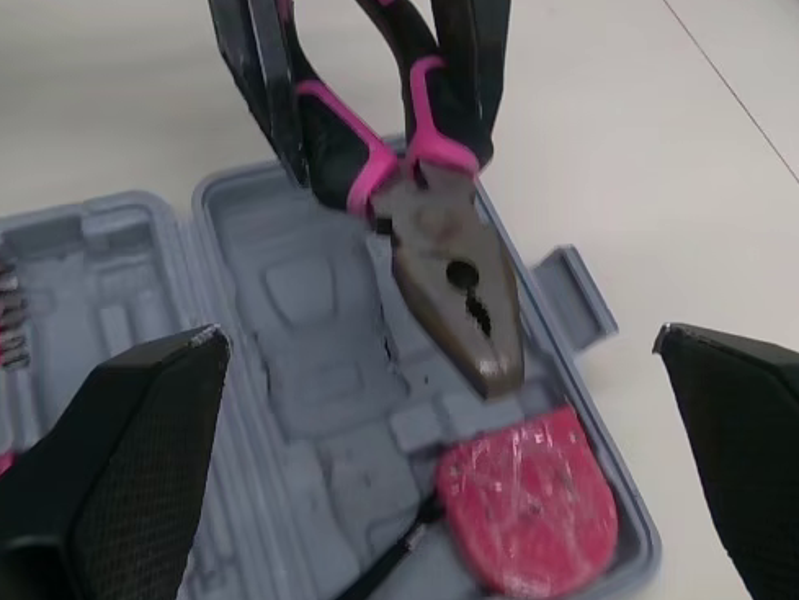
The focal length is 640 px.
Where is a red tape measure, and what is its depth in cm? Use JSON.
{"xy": [526, 505], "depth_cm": 21.5}
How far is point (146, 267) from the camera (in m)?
0.25
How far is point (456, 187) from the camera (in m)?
0.16
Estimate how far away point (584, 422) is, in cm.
23.8
